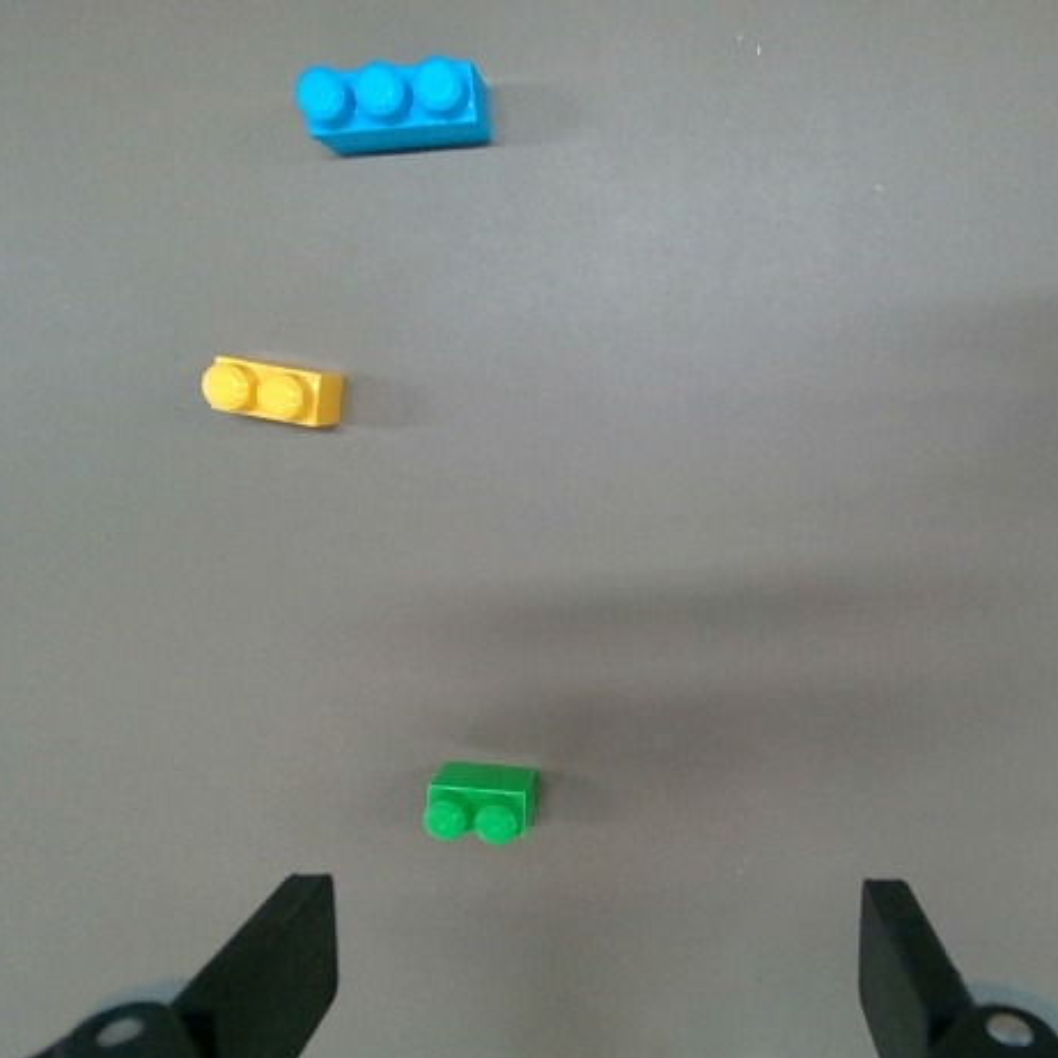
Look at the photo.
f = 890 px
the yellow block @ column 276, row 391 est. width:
3cm
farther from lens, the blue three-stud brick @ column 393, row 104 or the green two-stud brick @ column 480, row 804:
The green two-stud brick
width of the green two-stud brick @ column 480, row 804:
5cm
